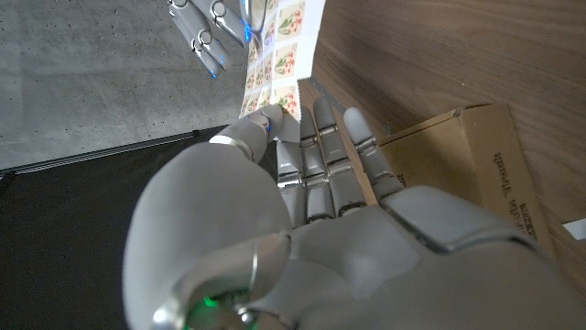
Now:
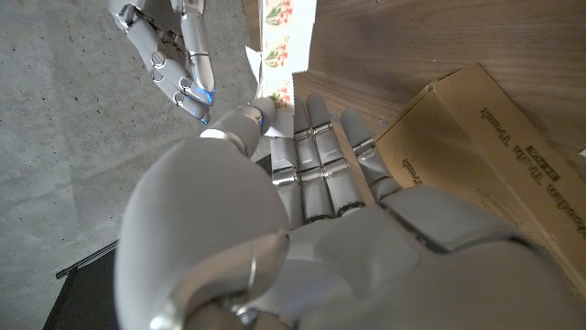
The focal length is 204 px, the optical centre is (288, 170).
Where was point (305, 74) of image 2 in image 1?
[321, 47]
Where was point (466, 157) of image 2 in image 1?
[465, 195]
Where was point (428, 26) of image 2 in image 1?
[472, 44]
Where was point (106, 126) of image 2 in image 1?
[77, 20]
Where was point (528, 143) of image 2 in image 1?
[523, 200]
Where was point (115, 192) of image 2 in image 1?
[76, 103]
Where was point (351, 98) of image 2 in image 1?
[362, 91]
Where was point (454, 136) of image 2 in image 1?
[461, 170]
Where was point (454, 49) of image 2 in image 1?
[488, 79]
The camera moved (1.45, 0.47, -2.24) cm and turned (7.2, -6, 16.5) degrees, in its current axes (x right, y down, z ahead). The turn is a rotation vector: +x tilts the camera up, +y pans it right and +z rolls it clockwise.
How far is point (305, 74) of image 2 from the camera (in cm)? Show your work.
In image 1: (321, 47)
Lens distortion: small, but non-square pixels can throw off triangulation
Estimated depth: about 50.6 cm
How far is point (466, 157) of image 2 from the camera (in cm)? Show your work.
In image 1: (465, 195)
Lens distortion: small
With the camera's turn undone = (465, 195) rotated by (-7.2, 6, -16.5) degrees = (512, 164)
Disparity in x = 512 - 466 = 46 px
Pixels from centre = 512 - 288 = 224 px
Depth = (focal length * move right - pixels from centre * move ahead) / disparity = (204 * 1.45 - 224 * (-2.24)) / 46 = (295.8 - (-501.76)) / 46 = 797.56 / 46 = 17.3 cm
